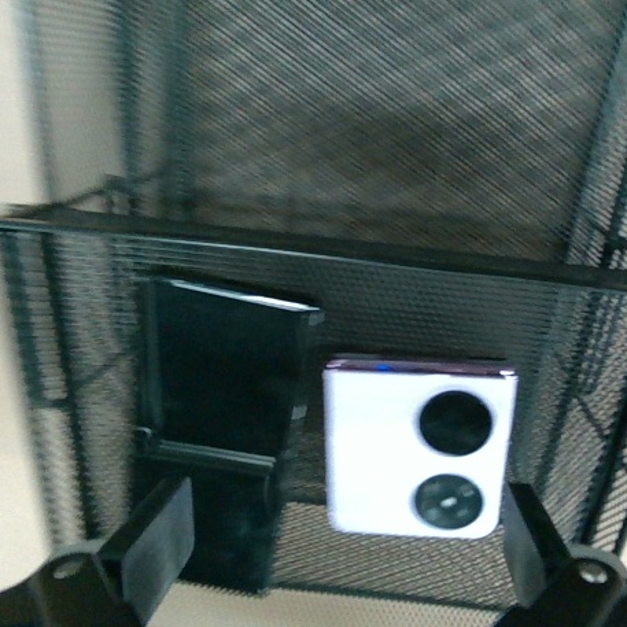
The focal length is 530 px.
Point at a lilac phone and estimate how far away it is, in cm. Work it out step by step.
Location: (421, 445)
Endpoints: (326, 442), (506, 455)
Size in the image = √((506 − 326)² + (455 − 442)²) = 180 px
Actual size ≈ 7.6 cm
Distance from the camera = focal length × actual size ÷ size in the image = 530 × 7.6 ÷ 180 = 22.4 cm
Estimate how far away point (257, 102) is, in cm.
30.4
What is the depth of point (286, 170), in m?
0.318
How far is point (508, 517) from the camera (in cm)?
14.0
